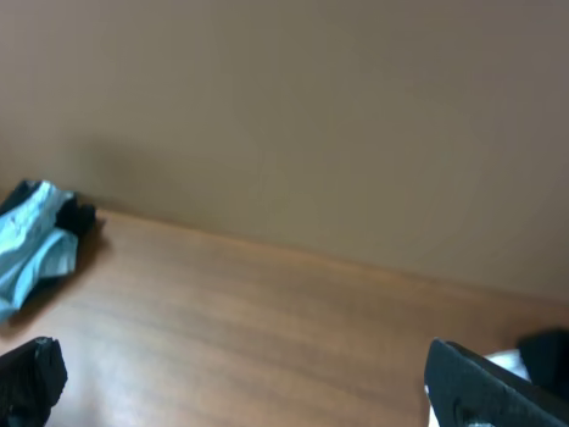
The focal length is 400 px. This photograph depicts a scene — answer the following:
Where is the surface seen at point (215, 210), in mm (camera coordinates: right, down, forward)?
(-132, -6, 737)

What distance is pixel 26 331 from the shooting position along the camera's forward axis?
626 millimetres

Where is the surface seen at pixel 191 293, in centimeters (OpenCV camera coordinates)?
(-16.2, 13.9, 67.6)

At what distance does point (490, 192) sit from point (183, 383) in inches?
19.40

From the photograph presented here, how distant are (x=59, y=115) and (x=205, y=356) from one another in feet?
1.66

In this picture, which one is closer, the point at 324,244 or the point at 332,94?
the point at 332,94

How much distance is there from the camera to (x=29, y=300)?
2.204 ft

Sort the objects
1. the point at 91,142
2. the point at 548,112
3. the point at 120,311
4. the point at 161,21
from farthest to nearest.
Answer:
the point at 91,142, the point at 120,311, the point at 161,21, the point at 548,112

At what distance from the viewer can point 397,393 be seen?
540mm

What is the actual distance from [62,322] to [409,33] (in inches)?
26.26

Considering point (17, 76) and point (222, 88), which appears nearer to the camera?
point (222, 88)

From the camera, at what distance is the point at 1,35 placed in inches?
23.75

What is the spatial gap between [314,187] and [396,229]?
0.14 meters

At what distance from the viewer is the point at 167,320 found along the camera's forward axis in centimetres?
63.6

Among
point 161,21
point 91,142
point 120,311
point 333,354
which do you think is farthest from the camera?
point 91,142

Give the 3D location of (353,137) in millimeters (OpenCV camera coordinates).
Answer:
(91, -102, 542)

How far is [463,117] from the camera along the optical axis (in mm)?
482

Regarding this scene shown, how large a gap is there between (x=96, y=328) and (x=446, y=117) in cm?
60.4

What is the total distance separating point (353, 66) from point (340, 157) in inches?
5.29

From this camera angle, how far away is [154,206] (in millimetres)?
787

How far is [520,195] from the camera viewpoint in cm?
53.0

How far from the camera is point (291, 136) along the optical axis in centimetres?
56.9
